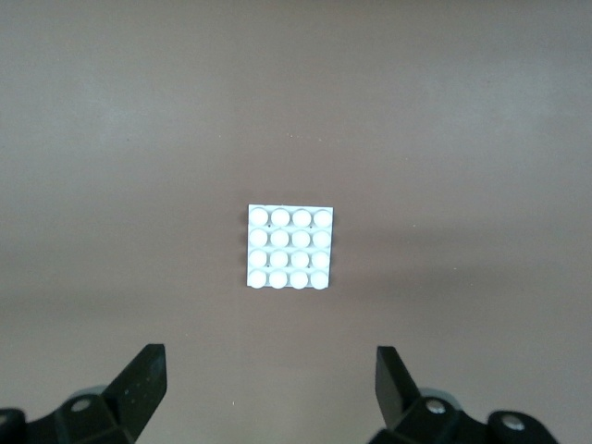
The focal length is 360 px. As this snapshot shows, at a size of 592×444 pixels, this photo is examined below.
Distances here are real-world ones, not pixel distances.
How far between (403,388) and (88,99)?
55.3 centimetres

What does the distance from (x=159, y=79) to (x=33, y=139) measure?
198 millimetres

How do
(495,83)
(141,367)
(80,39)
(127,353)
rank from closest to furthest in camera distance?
(141,367), (80,39), (495,83), (127,353)

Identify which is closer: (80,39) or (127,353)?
(80,39)

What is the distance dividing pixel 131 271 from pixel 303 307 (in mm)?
271

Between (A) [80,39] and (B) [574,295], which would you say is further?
(B) [574,295]

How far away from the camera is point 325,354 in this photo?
587 mm

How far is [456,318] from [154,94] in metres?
0.583

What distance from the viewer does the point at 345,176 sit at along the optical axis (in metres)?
0.540

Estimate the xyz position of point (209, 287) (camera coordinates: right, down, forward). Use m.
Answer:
(-0.138, 0.099, 0.556)

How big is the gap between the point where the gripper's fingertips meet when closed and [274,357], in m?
0.449

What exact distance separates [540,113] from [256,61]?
43.4 cm

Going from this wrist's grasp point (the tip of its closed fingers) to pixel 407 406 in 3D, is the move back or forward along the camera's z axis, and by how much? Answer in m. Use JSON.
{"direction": "back", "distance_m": 0.051}

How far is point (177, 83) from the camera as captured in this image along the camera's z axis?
50.1 centimetres

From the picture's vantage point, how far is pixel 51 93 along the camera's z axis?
493 mm

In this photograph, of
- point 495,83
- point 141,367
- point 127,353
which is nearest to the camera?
point 141,367

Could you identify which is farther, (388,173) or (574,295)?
(574,295)

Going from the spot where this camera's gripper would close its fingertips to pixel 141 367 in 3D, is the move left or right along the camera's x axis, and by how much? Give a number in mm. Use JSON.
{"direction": "left", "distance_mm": 51}

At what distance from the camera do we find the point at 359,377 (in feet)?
1.962

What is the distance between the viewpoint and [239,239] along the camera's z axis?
1.793 ft

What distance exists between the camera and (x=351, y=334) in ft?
1.917

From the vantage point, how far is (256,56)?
502 mm

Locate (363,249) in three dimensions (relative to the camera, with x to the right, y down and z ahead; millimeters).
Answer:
(103, 40, 562)

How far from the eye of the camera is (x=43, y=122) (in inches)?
19.64

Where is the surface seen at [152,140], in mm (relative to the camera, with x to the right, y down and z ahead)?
(-210, -120, 512)

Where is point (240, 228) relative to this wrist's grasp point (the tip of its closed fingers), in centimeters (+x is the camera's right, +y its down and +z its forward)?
(-7.6, -5.1, 38.0)

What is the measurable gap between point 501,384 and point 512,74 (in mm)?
510
